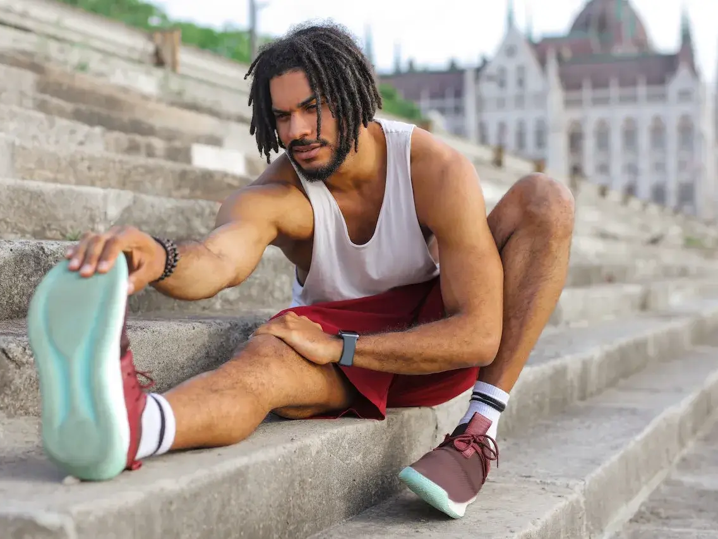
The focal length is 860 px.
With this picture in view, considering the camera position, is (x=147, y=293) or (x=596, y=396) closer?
(x=147, y=293)

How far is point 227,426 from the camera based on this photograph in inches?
67.6

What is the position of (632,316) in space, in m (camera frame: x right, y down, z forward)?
(1.86, 0.32, 5.83)

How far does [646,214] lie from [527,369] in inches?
692

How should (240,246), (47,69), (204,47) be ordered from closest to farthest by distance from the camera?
(240,246), (47,69), (204,47)

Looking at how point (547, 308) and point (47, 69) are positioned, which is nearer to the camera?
point (547, 308)

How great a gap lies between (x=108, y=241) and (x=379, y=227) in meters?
0.92

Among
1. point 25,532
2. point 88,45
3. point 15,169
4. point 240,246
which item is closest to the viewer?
point 25,532

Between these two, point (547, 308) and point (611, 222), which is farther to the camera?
point (611, 222)

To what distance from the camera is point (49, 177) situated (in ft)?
11.1

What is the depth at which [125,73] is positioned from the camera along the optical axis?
740cm

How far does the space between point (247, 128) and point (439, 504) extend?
15.4 feet

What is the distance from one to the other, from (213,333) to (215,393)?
56 centimetres

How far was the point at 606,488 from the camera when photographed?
2.45 m

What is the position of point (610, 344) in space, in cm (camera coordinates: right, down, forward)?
(117, 35, 400)

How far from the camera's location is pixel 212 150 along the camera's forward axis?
16.2 feet

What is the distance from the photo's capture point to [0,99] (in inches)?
169

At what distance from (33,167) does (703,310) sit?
5231 mm

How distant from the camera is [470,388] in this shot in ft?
8.16

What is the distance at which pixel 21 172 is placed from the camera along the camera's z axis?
3.27 meters

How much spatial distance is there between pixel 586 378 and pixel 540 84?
7897 cm

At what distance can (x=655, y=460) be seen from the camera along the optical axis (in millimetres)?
3038

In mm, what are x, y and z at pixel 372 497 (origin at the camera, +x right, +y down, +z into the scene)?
(34, 550, 2076)
